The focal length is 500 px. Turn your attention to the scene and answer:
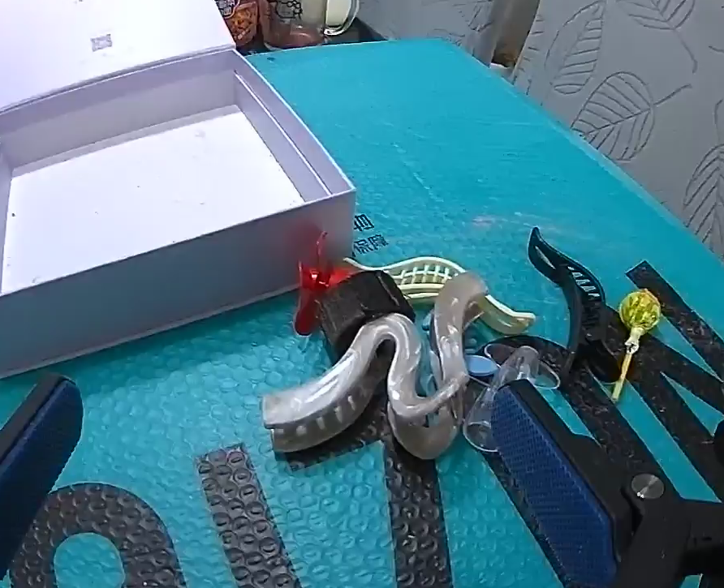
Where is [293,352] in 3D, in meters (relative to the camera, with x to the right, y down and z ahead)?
(-0.035, 0.030, 0.255)

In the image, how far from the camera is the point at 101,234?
29.8 centimetres

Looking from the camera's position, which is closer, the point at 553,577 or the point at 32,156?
the point at 553,577

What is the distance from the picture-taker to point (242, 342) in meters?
0.256

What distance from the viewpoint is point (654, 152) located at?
445 millimetres

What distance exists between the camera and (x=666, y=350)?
10.52 inches

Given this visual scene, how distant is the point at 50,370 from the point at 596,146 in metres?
0.545

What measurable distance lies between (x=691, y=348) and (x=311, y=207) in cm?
25.2

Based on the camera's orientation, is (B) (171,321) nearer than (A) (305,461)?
No

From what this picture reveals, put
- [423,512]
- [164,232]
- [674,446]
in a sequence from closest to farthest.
[423,512], [674,446], [164,232]

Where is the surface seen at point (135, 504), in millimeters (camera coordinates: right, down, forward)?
(-96, 97, 192)

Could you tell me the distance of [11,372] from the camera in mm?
223

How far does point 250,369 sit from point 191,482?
0.218 feet

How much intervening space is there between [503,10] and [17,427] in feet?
2.609

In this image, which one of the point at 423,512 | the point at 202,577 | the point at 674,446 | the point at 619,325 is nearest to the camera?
the point at 202,577

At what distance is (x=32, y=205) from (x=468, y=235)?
31.7 cm

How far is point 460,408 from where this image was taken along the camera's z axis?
226 mm

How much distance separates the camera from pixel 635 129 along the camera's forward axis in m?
0.458

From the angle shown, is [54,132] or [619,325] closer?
[619,325]

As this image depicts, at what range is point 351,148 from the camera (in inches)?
14.89

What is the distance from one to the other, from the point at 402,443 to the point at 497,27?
2.273ft

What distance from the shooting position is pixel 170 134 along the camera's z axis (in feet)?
1.237

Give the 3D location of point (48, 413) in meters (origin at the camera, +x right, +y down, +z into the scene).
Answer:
(-0.061, 0.026, 0.084)
